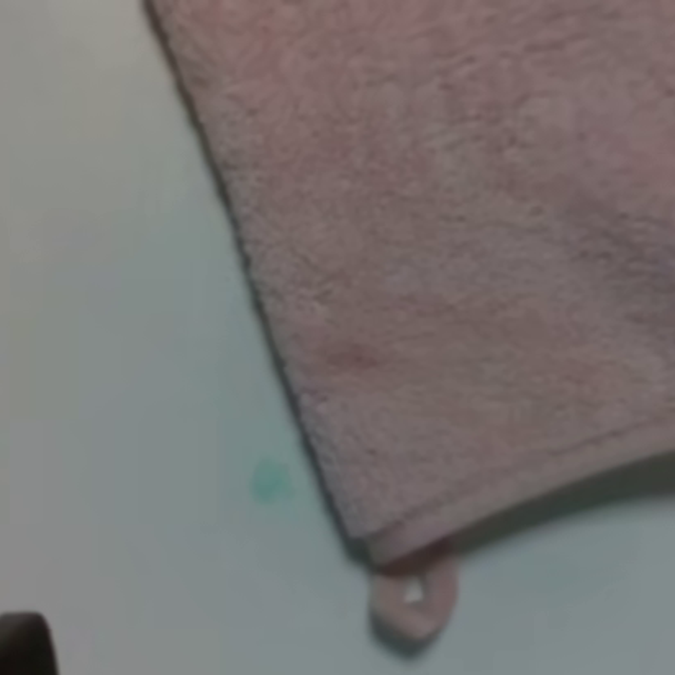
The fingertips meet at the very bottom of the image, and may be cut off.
I need to line up with the towel near (566,241). How far sideways? Reply in plain English. Answer: Looks like 2.4cm to the right.
How far away from the viewer does the towel near (566,241) sit? Reply in plain English. Answer: Depth: 20.2cm.
